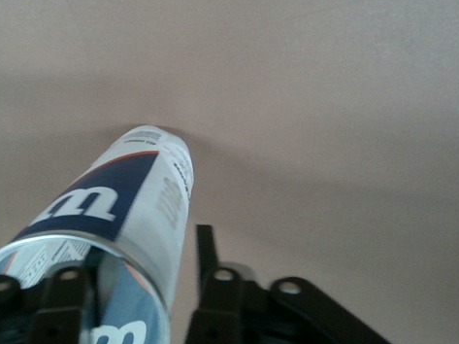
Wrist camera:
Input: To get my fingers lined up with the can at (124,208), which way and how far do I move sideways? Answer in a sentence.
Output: To line the gripper up with the can at (124,208), it needs to move 1.3 cm left.
